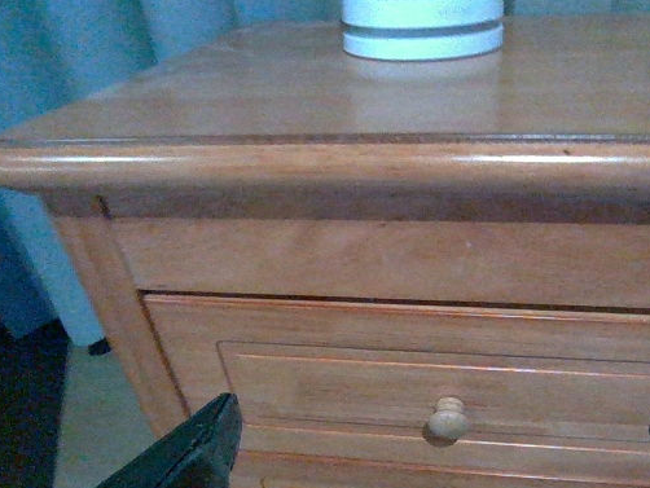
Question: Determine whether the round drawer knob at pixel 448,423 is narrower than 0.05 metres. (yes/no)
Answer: yes

